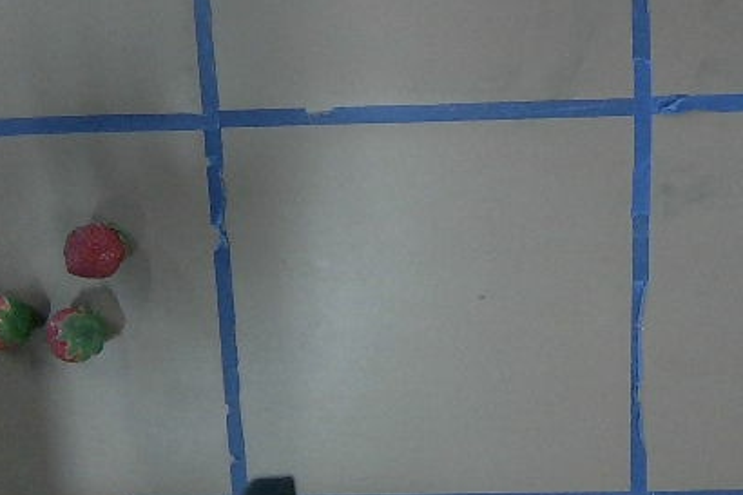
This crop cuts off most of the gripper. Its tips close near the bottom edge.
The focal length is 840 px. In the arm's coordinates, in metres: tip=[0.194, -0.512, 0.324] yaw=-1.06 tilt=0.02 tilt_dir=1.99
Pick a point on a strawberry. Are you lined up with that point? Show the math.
Strawberry: at (4, 321)
Spot straight below the gripper: (523, 233)
Error right in the picture: about -0.295 m
Error up in the picture: about -0.041 m
Picture right, in the arm's axes = (cos(yaw), sin(yaw)) = (cos(-1.06), sin(-1.06)) = (0.489, -0.872)
Picture up, in the arm's axes = (-sin(yaw), cos(yaw)) = (0.872, 0.489)
Move = error right * picture right + error up * picture up = -0.295 * (0.489, -0.872) + (-0.041) * (0.872, 0.489) = (-0.180, 0.237) m
Target = tip + move = (0.194, -0.512) + (-0.180, 0.237) = (0.014, -0.275) m
Length of the move = sqrt((-0.180)^2 + 0.237^2) = 0.298 m
Lined up (within 0.02 m)? 0.298 >= 0.02, so no
